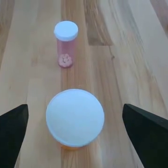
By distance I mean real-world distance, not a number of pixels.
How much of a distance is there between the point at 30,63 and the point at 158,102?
18.2 cm

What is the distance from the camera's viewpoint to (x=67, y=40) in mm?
168

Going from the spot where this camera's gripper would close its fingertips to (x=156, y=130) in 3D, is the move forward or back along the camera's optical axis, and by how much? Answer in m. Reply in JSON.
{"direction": "back", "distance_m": 0.030}

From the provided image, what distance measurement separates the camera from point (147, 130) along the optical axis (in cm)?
8.5

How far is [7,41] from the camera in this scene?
0.230m

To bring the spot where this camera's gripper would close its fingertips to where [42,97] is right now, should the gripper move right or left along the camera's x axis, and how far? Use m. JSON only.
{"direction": "left", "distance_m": 0.048}

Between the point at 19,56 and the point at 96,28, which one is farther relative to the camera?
the point at 96,28

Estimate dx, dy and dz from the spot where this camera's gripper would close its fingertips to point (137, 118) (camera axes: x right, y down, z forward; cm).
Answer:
(3.7, 0.1, -1.5)

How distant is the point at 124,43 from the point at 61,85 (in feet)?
0.419

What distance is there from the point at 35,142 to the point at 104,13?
249 millimetres

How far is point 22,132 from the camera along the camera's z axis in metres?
0.088

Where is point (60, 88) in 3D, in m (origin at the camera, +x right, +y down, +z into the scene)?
(-0.031, 0.006, 0.200)

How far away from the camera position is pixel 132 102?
0.204 m

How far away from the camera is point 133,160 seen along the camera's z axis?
169mm

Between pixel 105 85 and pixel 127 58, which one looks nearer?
pixel 105 85

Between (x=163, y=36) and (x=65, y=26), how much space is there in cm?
18.2

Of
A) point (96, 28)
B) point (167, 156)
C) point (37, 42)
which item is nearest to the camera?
point (167, 156)

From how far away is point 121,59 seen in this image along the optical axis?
0.778ft

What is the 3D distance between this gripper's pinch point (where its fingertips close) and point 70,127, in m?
0.013

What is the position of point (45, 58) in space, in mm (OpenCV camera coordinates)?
(-58, -39, 223)

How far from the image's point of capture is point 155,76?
229 mm

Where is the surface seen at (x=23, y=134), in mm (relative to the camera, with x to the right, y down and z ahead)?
(-38, 32, 89)

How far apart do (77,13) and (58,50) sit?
126 mm

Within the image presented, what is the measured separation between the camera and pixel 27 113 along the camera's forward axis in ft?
0.316

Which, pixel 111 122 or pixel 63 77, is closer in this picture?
pixel 111 122

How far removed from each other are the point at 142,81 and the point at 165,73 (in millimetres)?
39

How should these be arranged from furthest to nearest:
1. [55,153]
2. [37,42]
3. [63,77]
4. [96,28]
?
[96,28] > [37,42] > [63,77] > [55,153]
